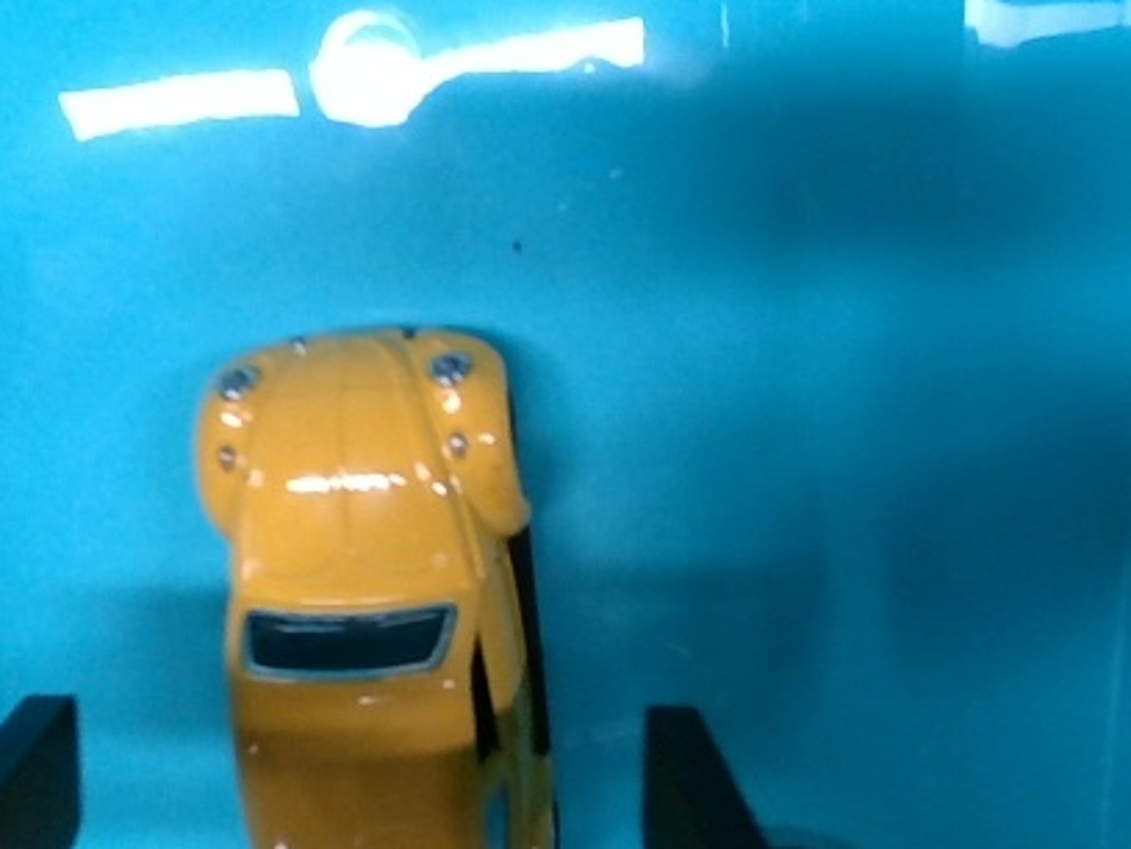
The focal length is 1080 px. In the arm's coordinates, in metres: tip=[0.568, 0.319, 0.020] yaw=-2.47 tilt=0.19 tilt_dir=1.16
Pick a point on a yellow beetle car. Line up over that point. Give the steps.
Yellow beetle car: at (375, 650)
Going straight down, the gripper lands at: (362, 776)
Error right in the picture ≈ 0.007 m
Error up in the picture ≈ 0.029 m
Picture right, in the arm's axes = (cos(yaw), sin(yaw)) = (cos(-2.47), sin(-2.47)) = (-0.783, -0.622)
Picture up, in the arm's axes = (-sin(yaw), cos(yaw)) = (0.622, -0.783)
Move = error right × picture right + error up × picture up = 0.007 × (-0.783, -0.622) + 0.029 × (0.622, -0.783) = (0.013, -0.027) m
Goal = tip + move = (0.568, 0.319) + (0.013, -0.027) = (0.581, 0.292) m
Distance to move = √(0.013² + (-0.027)²) = 0.030 m
Lined up before the move (within 0.02 m)? 0.030 ≥ 0.02, so no
